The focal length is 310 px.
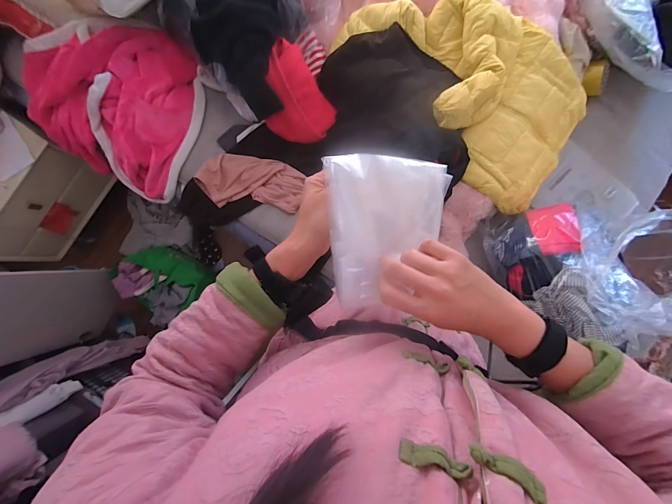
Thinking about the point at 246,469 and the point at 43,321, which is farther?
the point at 43,321

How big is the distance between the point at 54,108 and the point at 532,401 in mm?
1383

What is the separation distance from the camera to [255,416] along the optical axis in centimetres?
22.7

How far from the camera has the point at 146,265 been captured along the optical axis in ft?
4.143

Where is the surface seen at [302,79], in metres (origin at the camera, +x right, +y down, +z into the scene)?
(-0.091, -0.465, 0.824)

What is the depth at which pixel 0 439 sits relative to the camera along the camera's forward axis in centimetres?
78.9

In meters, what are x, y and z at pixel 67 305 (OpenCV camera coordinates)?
(-1.089, 0.219, 1.239)

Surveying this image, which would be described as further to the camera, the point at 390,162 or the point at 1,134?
the point at 1,134

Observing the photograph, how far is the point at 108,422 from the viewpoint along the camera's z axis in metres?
0.260

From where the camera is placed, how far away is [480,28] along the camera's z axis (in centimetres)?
73.2

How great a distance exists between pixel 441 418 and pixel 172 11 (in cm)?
112.9

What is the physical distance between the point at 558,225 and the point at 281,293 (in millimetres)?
698

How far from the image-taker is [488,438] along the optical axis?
0.206m

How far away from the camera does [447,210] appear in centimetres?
87.4

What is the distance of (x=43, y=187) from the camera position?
3.727 ft

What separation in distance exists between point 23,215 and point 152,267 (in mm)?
461

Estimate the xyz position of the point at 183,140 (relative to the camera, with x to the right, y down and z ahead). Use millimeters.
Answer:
(-475, -346, 952)

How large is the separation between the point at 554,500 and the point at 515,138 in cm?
79.9

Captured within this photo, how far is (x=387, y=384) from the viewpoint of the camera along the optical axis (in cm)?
26.0

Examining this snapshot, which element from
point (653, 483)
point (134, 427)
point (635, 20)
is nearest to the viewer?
point (134, 427)

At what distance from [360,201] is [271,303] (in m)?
0.160

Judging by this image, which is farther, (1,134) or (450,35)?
(1,134)

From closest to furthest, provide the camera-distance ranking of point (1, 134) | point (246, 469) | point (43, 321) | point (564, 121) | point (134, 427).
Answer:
point (246, 469)
point (134, 427)
point (564, 121)
point (1, 134)
point (43, 321)
